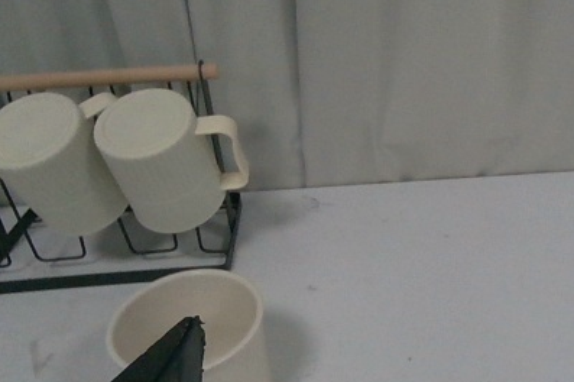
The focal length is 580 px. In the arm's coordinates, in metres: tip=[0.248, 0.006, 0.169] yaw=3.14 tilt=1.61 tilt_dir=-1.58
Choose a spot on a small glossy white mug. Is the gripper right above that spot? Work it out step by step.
Small glossy white mug: at (151, 136)
Going straight down, the gripper lands: below the picture
Offset right in the picture ≈ -0.170 m
Offset up in the picture ≈ 0.316 m
Picture right, in the arm's axes = (cos(yaw), sin(yaw)) = (cos(3.14), sin(3.14)) = (-1.000, 0.002)
Picture up, in the arm's axes = (-sin(yaw), cos(yaw)) = (-0.002, -1.000)
Move = offset right × picture right + offset up × picture up = -0.170 × (-1.000, 0.002) + 0.316 × (-0.002, -1.000) = (0.169, -0.316) m
Target = tip + move = (0.248, 0.006) + (0.169, -0.316) = (0.417, -0.310) m
Length of the move = √(0.169² + (-0.316)²) = 0.358 m
Lined up (within 0.02 m)? 0.358 ≥ 0.02, so no
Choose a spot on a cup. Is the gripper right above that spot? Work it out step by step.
Cup: at (38, 143)
Going straight down, the gripper lands: below the picture
Offset right in the picture ≈ -0.249 m
Offset up in the picture ≈ 0.306 m
Picture right, in the arm's axes = (cos(yaw), sin(yaw)) = (cos(3.14), sin(3.14)) = (-1.000, 0.002)
Picture up, in the arm's axes = (-sin(yaw), cos(yaw)) = (-0.002, -1.000)
Move = offset right × picture right + offset up × picture up = -0.249 × (-1.000, 0.002) + 0.306 × (-0.002, -1.000) = (0.248, -0.306) m
Target = tip + move = (0.248, 0.006) + (0.248, -0.306) = (0.496, -0.300) m
Length of the move = √(0.248² + (-0.306)²) = 0.394 m
Lined up (within 0.02 m)? 0.394 ≥ 0.02, so no
